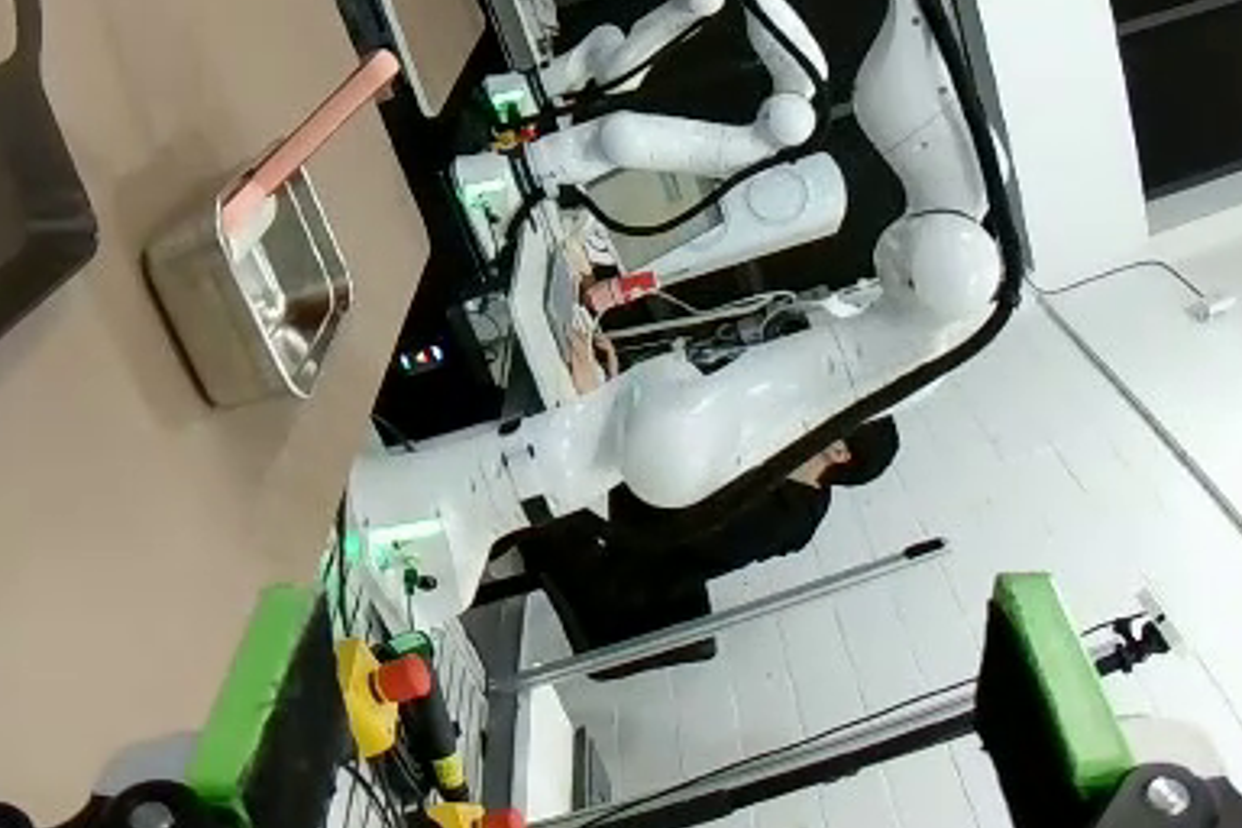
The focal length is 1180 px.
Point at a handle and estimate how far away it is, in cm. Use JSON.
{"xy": [380, 66], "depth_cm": 64.7}
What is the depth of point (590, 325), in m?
2.995
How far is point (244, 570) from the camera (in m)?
0.605
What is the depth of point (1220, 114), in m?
4.983
